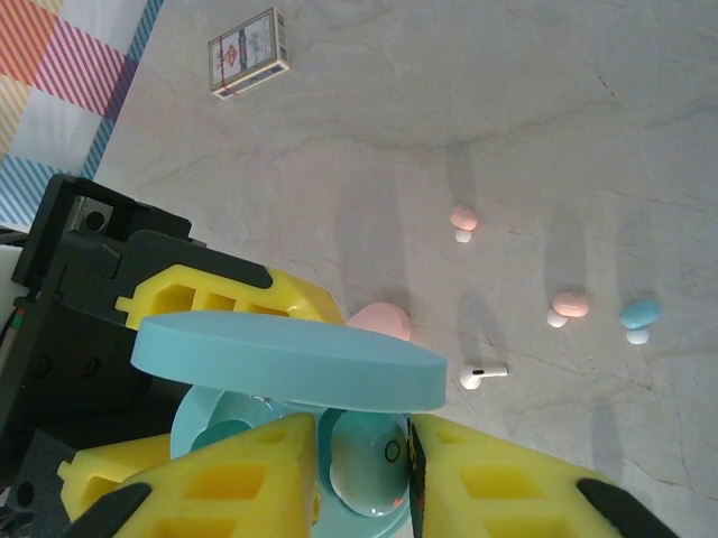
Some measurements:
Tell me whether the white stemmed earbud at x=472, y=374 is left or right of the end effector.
right

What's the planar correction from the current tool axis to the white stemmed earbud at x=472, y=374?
right: 3.2 in, down: 5.0 in

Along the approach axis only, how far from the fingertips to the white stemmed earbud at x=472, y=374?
6.9 in

